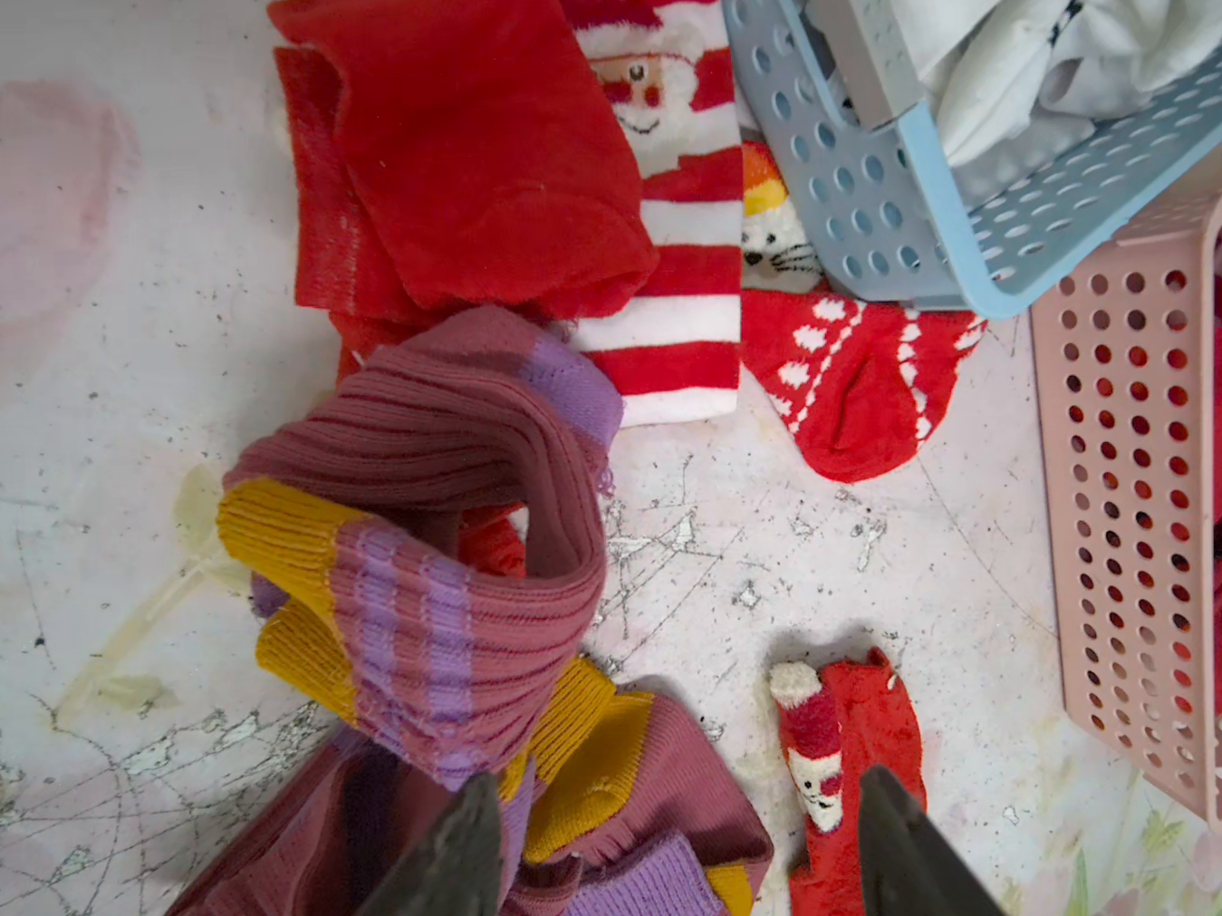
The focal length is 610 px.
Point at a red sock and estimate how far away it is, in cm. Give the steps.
Position in the image: (851, 364)
Edges: (832, 479), (864, 303)
Span in pixels = √((864 − 832)² + (479 − 303)²) = 179 px
Physical span ≈ 7.2 cm
Depth = focal length × physical span ÷ span in pixels = 610 × 7.2 ÷ 179 = 24.5 cm
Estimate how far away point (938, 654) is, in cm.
32.9
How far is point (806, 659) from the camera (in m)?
0.30
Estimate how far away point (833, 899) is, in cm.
32.0
